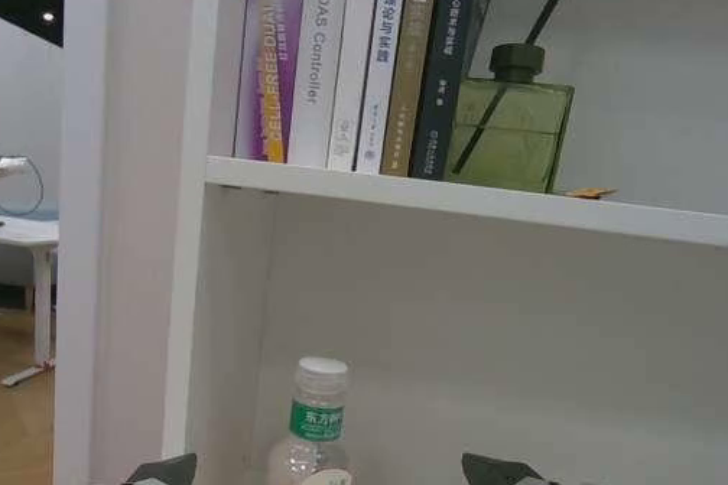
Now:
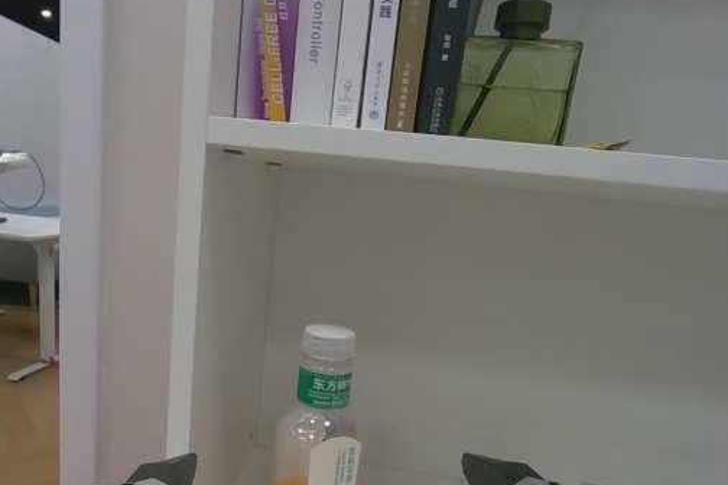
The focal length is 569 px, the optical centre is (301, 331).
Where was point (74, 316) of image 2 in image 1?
[70, 335]
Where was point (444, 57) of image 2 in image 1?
[439, 101]
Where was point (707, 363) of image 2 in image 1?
[693, 394]
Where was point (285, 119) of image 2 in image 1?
[282, 157]
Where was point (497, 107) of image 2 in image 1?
[491, 146]
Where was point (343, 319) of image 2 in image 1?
[336, 350]
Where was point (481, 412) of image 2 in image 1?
[472, 438]
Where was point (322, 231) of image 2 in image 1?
[318, 258]
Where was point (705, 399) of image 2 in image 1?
[691, 429]
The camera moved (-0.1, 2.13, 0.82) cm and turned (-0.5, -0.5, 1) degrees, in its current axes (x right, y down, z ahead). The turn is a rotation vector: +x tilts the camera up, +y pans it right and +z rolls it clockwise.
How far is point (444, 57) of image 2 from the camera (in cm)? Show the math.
Same point in image 1: (439, 101)
Lens distortion: small
Corrected for the turn = (439, 101) rotated by (0.5, 0.5, -1) degrees = (441, 92)
Parallax in y = 92 − 57 = 35 px
Pixels from centre = 92 − 331 = -239 px
Depth = (focal length × move down − pixels from centre × move ahead) ÷ parallax = (569 × 2.13 − (-239) × 0.82) ÷ 35 = (1211.97 − (-195.98)) ÷ 35 = 1407.95 ÷ 35 = 40.2 cm
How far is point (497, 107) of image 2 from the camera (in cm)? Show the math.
Same point in image 1: (491, 146)
Lens distortion: small
Corrected for the turn = (491, 146) rotated by (0.5, 0.5, -1) degrees = (494, 137)
Parallax in y = 137 − 107 = 30 px
Pixels from centre = 137 − 331 = -194 px
Depth = (focal length × move down − pixels from centre × move ahead) ÷ parallax = (569 × 2.13 − (-194) × 0.82) ÷ 30 = (1211.97 − (-159.08)) ÷ 30 = 1371.05 ÷ 30 = 45.7 cm
